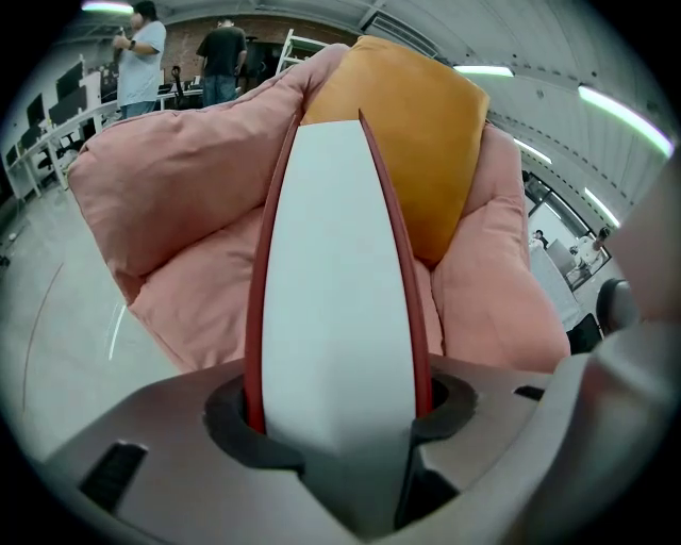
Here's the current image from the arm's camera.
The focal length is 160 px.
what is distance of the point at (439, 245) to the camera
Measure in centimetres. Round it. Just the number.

29

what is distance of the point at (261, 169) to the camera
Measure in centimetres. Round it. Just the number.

21

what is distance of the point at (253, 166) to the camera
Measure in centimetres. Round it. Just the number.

20

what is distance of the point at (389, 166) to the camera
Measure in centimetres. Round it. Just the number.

23

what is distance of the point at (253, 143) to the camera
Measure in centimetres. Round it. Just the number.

18

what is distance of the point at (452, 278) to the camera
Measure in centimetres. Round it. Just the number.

24

